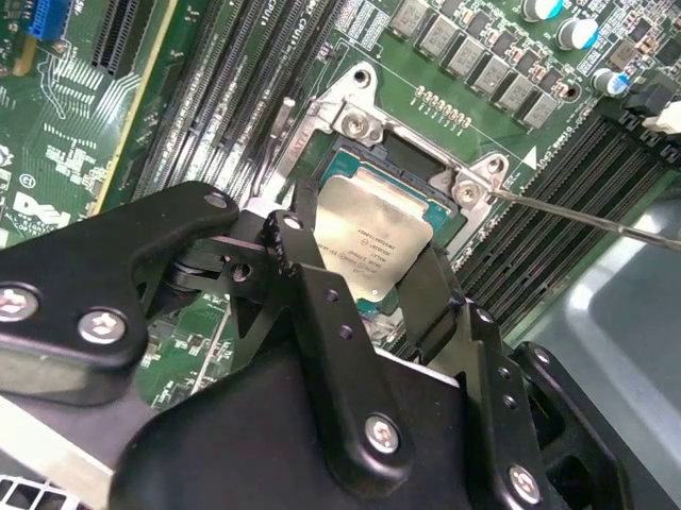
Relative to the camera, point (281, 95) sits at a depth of 13.6 cm.
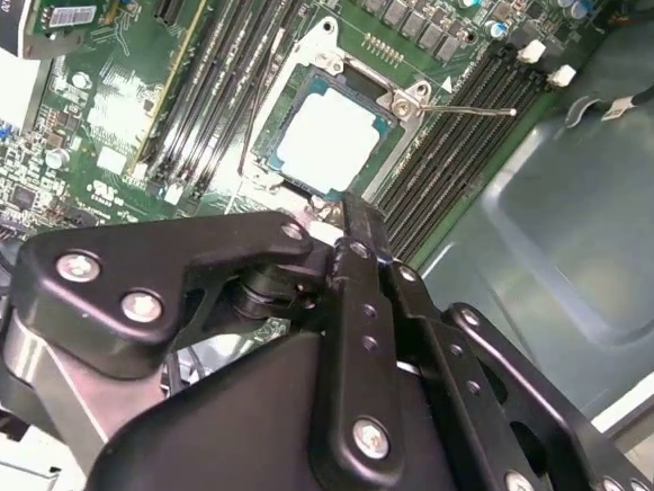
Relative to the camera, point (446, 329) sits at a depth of 10.2 cm.
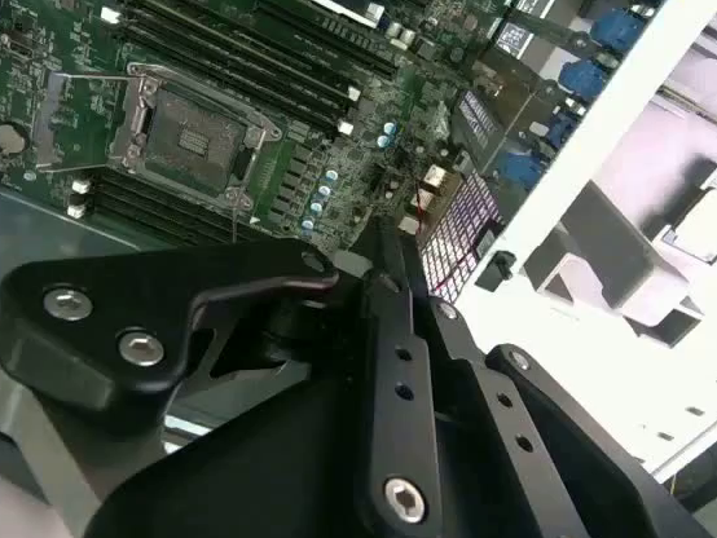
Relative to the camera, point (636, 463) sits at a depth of 9.5 cm.
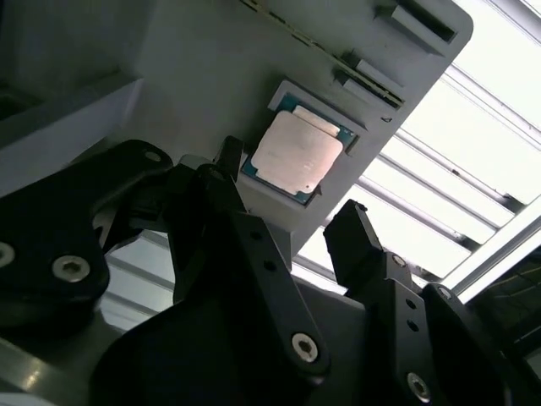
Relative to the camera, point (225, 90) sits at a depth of 19.0 cm.
